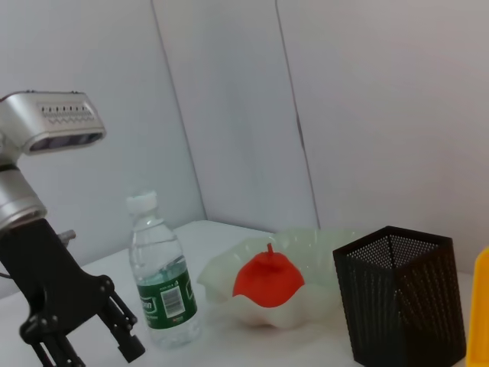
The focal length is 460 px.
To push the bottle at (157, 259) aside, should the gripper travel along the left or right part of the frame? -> left
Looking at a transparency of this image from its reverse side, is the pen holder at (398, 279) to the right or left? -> left
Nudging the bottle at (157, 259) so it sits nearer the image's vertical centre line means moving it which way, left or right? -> right
